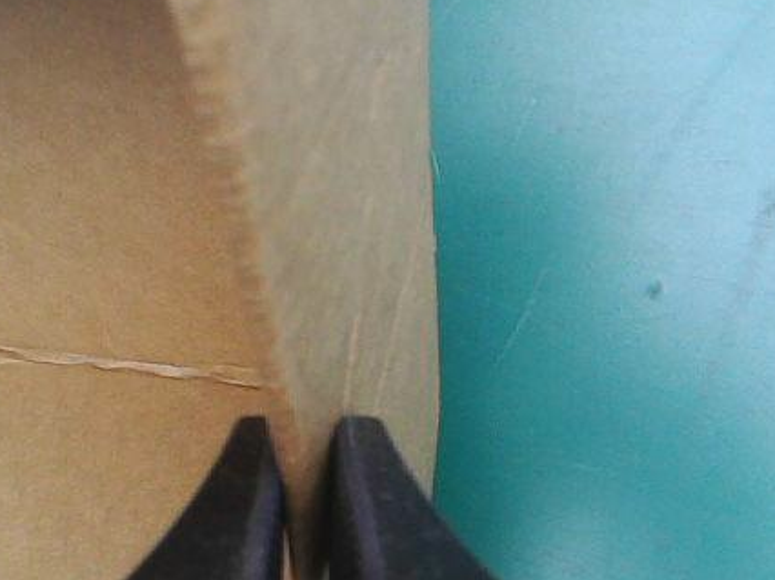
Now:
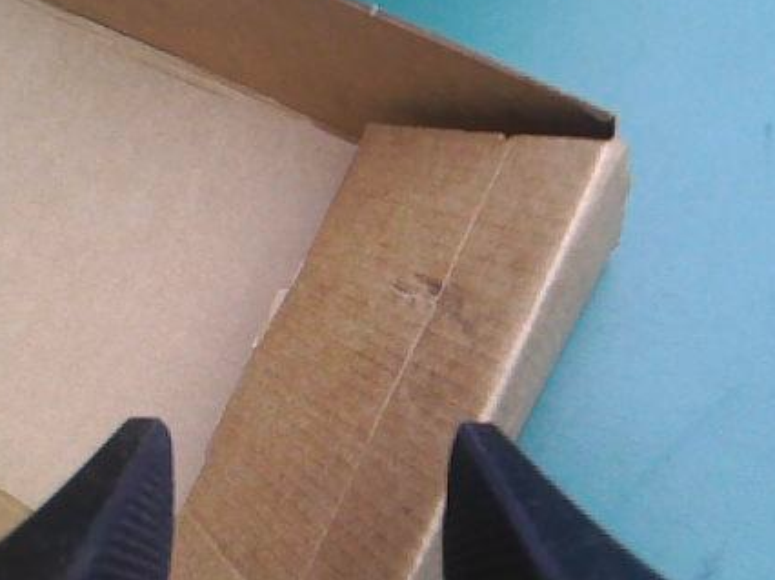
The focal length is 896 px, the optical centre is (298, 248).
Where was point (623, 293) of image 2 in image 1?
out of view
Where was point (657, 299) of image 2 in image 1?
out of view
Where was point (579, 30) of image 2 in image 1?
out of view
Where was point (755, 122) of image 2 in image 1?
out of view
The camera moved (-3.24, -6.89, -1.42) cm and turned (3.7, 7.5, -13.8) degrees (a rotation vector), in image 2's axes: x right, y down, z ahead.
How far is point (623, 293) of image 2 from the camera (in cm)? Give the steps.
In image 1: out of view, so can't triangulate
Depth: about 30.7 cm
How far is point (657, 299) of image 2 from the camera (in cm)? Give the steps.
In image 1: out of view, so can't triangulate
Depth: about 30.4 cm
